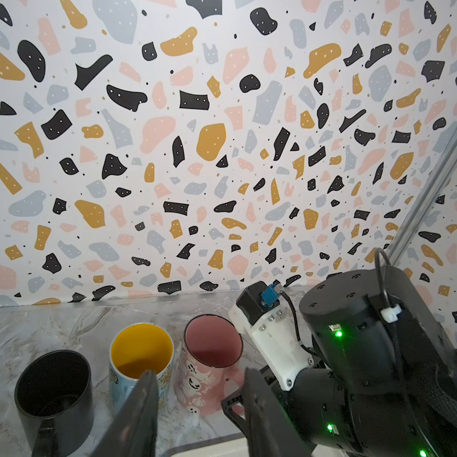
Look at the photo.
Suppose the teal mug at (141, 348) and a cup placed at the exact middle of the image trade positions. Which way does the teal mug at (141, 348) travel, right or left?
right
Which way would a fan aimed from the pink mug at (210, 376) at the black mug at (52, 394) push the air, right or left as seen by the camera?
left
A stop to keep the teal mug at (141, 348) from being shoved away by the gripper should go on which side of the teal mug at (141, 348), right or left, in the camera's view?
left
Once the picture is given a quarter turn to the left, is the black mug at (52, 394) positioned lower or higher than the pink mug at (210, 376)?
lower
